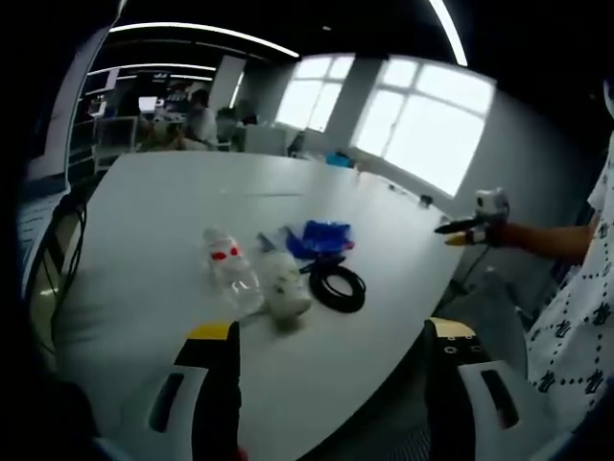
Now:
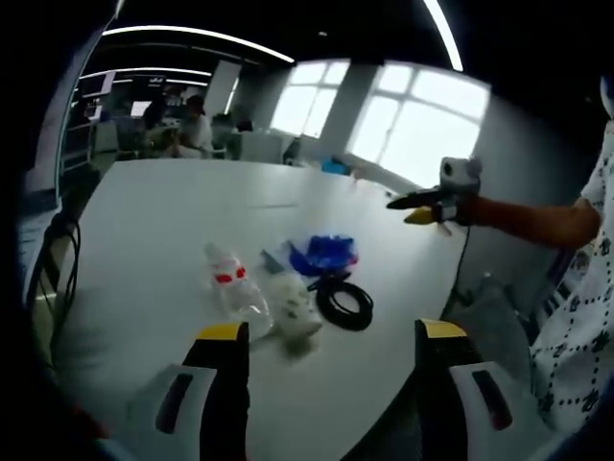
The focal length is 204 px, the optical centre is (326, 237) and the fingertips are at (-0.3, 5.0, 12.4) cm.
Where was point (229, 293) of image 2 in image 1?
[224, 271]
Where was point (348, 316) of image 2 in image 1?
[341, 299]
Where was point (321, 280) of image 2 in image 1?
[316, 264]
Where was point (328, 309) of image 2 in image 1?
[321, 292]
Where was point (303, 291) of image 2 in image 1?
[294, 270]
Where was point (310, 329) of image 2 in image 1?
[299, 309]
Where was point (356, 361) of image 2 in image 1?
[345, 342]
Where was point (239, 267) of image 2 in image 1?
[233, 246]
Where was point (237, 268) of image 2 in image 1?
[232, 246]
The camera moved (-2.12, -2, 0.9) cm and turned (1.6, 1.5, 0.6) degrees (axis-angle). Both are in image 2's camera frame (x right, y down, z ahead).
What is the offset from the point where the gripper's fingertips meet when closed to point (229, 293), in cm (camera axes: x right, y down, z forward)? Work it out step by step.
Match in image 1: (224, 271)
Lens distortion: too large to triangulate
Depth ≈ 24.5 cm
Right of the camera ≈ -13.0 cm
Down from the camera ≈ 7.5 cm
Offset = (right, down, depth) − fingertips = (-13.0, 7.5, 24.5) − (-0.3, 5.0, 12.4) = (-12.7, 2.5, 12.1) cm
Between the fingers? no
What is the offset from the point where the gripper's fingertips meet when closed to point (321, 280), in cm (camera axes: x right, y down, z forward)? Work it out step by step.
Match in image 1: (316, 264)
Lens distortion: too large to triangulate
Depth ≈ 37.9 cm
Right of the camera ≈ -0.9 cm
Down from the camera ≈ 8.2 cm
Offset = (right, down, depth) − fingertips = (-0.9, 8.2, 37.9) − (-0.3, 5.0, 12.4) = (-0.6, 3.2, 25.5) cm
Between the fingers? no
